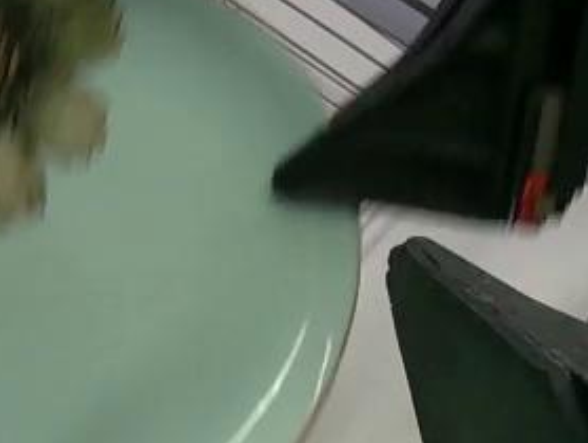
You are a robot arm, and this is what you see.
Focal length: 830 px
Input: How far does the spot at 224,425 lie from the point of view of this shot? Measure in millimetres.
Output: About 281 mm
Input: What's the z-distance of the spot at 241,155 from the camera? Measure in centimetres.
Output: About 29.5 cm
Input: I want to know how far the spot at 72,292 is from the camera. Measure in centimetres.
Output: About 25.1 cm
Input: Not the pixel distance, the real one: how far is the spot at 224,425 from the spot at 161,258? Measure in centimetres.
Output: About 6.0 cm
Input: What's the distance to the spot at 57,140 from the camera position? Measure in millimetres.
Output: About 249 mm
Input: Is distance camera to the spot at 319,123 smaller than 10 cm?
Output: No
